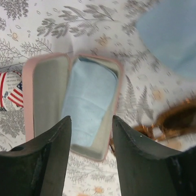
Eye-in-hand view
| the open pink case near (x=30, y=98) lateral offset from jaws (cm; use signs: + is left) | 6.1 |
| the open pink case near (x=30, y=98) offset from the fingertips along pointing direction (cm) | 2.3 |
